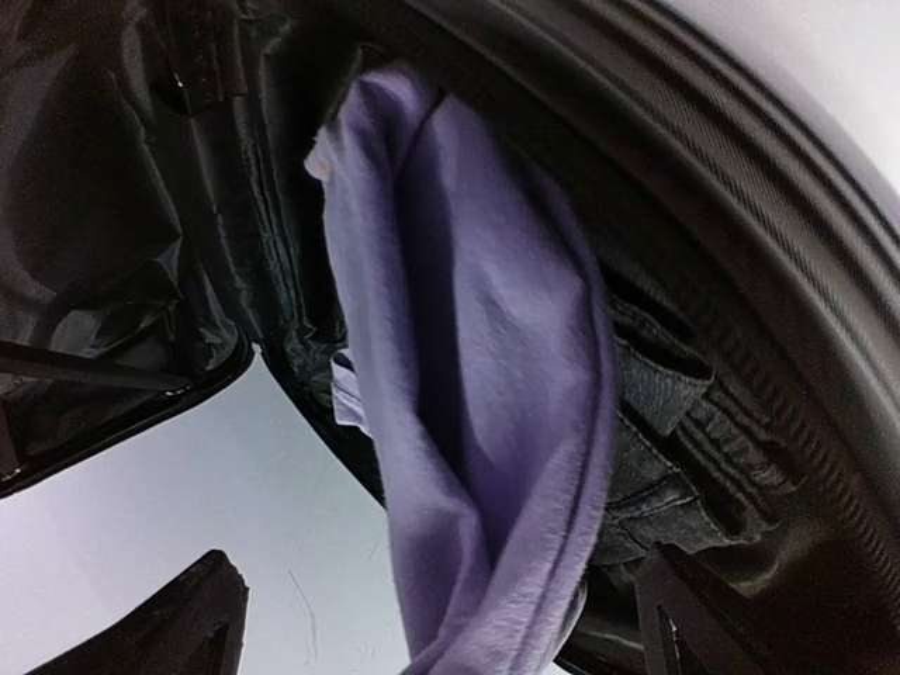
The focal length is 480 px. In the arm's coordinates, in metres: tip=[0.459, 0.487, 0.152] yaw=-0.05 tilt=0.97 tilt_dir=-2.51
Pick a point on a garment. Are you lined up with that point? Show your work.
Garment: pixel (476, 366)
Spot straight below the gripper: (508, 520)
Error right in the picture ≈ -0.030 m
Error up in the picture ≈ 0.008 m
Picture right, in the arm's axes = (cos(yaw), sin(yaw)) = (cos(-0.05), sin(-0.05)) = (0.999, -0.050)
Picture up, in the arm's axes = (-sin(yaw), cos(yaw)) = (0.050, 0.999)
Move = error right · picture right + error up · picture up = -0.030 · (0.999, -0.050) + 0.008 · (0.050, 0.999) = (-0.030, 0.009) m
Goal = tip + move = (0.459, 0.487) + (-0.030, 0.009) = (0.429, 0.496) m
Length of the move = √((-0.030)² + 0.009²) = 0.031 m
Lined up (within 0.02 m)? 0.031 ≥ 0.02, so no
